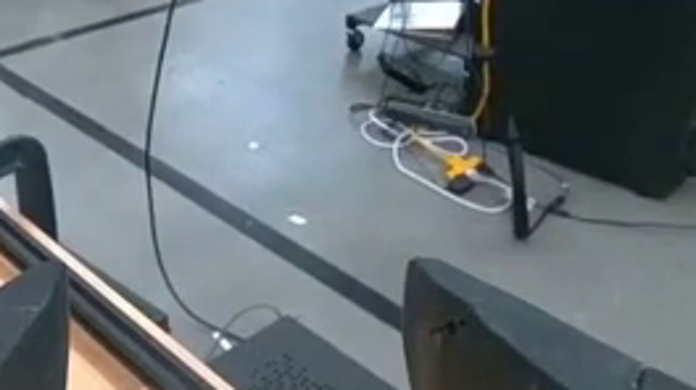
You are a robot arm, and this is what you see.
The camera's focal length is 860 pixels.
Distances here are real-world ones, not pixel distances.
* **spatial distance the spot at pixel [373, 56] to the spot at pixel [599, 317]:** 150.8 cm
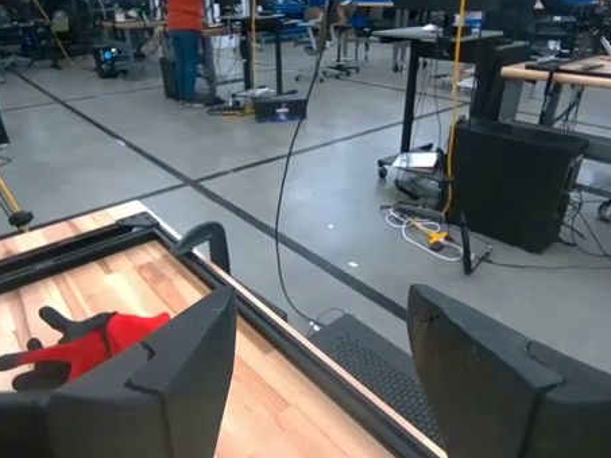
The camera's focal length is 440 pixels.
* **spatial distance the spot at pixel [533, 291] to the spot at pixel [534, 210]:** 45.6 cm
